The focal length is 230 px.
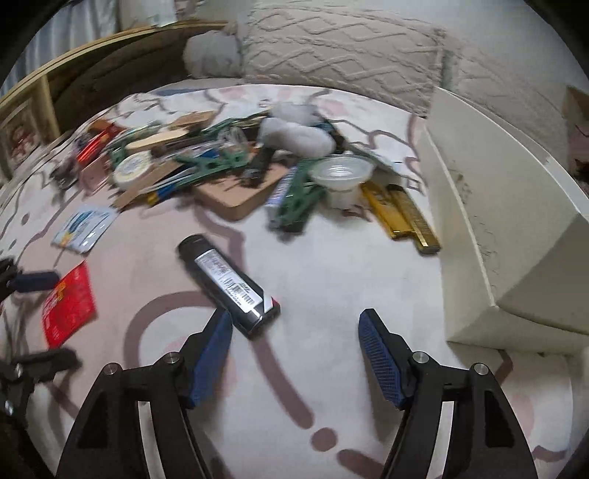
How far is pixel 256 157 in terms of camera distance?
0.20 meters

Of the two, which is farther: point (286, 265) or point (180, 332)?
point (286, 265)

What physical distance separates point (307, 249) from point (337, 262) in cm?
2.2

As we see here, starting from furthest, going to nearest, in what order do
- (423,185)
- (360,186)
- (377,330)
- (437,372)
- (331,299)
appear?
(423,185) > (360,186) > (331,299) > (377,330) > (437,372)

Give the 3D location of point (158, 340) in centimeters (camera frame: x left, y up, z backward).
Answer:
(8.0, -5.0, -10.8)

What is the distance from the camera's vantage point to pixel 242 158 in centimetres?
19.1

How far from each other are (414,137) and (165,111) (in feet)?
1.65

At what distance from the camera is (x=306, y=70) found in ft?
1.74

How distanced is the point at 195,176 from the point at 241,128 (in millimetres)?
114

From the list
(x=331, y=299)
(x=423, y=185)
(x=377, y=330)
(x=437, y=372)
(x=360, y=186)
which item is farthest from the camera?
(x=423, y=185)

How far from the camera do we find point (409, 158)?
0.902 feet

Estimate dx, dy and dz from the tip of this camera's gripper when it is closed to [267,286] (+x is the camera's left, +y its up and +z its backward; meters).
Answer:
(0.019, 0.016, -0.008)

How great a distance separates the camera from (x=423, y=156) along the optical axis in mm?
251

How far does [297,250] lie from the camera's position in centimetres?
15.7

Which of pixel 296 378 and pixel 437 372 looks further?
pixel 296 378

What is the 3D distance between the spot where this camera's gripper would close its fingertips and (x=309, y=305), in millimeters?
9

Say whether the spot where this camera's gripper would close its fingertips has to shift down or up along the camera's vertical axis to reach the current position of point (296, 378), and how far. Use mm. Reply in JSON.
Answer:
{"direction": "down", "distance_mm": 27}

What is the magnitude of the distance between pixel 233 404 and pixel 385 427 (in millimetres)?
78

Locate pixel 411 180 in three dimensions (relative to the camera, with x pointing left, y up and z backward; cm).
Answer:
(-13.2, 8.4, -22.9)

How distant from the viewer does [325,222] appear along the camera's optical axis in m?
0.17

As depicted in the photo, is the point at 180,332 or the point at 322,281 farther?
the point at 322,281

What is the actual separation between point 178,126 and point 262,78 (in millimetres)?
459

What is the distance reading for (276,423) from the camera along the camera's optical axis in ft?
0.28

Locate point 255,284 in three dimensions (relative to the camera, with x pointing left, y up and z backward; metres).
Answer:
(0.024, -0.018, -0.128)

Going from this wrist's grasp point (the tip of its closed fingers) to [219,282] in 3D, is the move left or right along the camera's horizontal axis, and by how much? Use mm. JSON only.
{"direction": "left", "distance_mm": 46}

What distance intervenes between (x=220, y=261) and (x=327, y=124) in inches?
7.16

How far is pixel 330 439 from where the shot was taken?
0.267 ft
